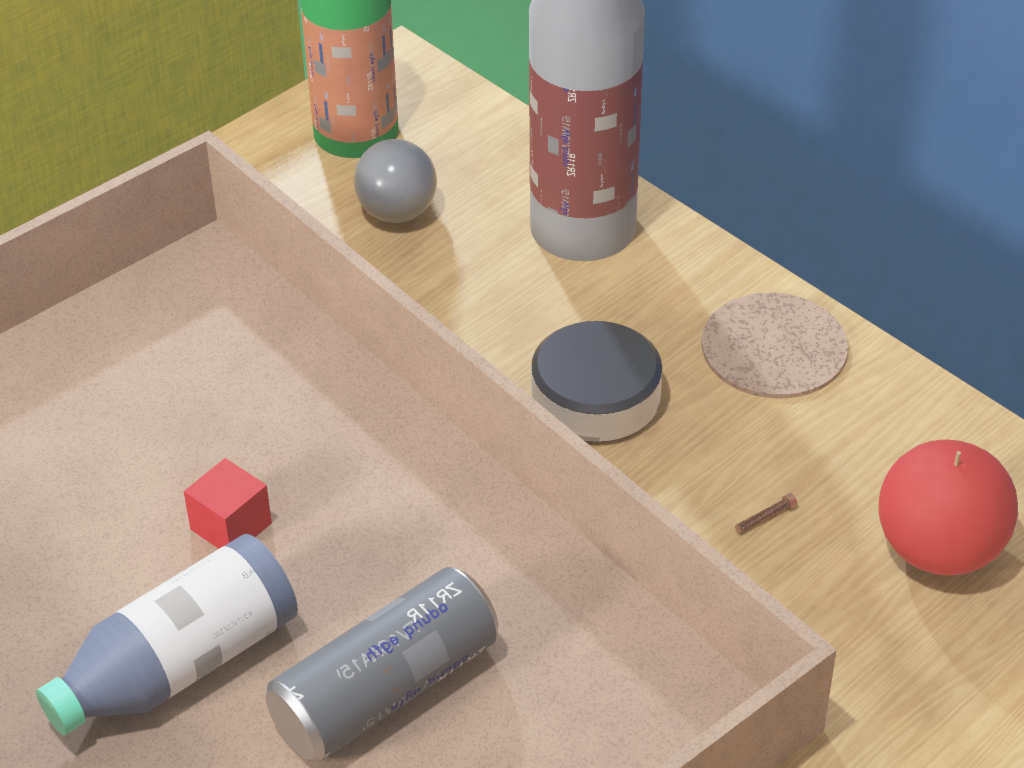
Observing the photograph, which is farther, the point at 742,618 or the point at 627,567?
the point at 627,567

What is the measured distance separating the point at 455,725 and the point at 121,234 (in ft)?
1.508

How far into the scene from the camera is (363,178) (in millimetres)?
1516

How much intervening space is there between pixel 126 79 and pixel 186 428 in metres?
0.448

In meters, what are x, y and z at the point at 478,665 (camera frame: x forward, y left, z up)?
(1.268, 0.020, -0.165)

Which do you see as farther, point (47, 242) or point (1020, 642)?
point (47, 242)

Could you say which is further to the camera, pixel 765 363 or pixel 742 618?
pixel 765 363

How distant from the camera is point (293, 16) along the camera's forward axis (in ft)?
6.058

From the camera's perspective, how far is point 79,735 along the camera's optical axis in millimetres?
1236

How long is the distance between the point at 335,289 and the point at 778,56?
1.670 ft

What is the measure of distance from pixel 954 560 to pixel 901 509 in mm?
43

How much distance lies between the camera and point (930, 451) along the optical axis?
4.227 feet

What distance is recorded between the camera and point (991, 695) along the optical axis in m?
1.252

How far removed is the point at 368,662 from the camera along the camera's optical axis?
1.206 meters

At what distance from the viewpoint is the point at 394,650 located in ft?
3.982

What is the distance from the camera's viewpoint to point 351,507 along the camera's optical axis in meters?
1.356

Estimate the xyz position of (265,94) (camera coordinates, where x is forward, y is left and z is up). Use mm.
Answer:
(1873, 214, 251)
